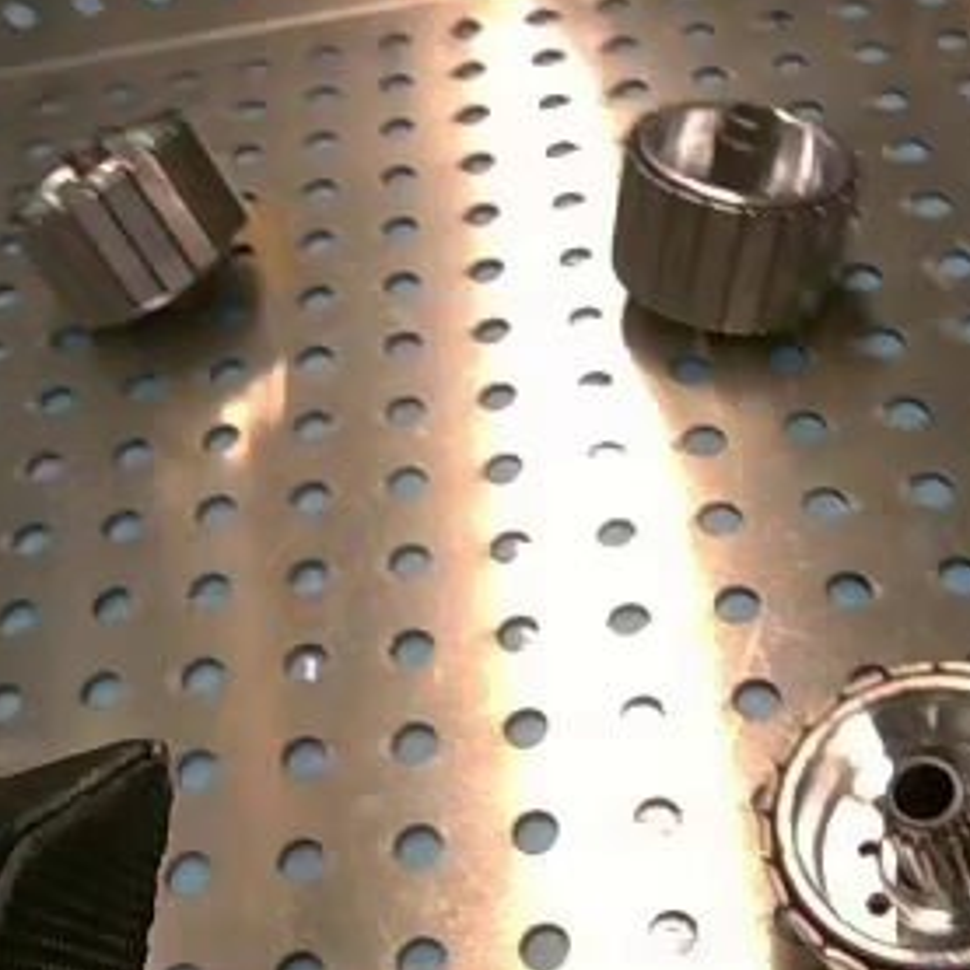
The shiny ribbed metal roller at column 737, row 204 less wide than 0.6 inches? Write 1 for yes and 0 for no.
0

What depth would a depth sensor at the camera report for the shiny ribbed metal roller at column 737, row 204 in inches? Number only.
7.7

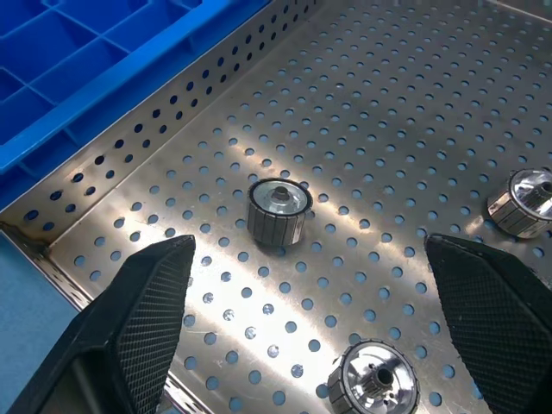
What depth would a depth sensor at the camera report for the bright blue gridded plastic tray in inches? Number only.
9.2

